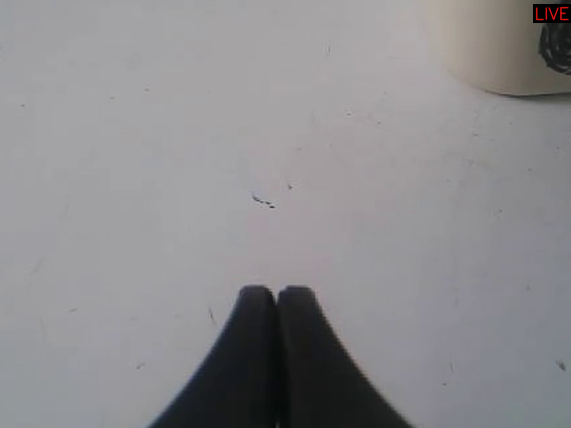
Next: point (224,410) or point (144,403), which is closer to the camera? point (224,410)
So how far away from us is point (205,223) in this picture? 315 millimeters
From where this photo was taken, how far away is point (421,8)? 438 millimeters
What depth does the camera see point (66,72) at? 418 millimeters
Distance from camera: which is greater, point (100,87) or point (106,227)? point (100,87)
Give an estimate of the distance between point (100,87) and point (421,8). 219 millimeters
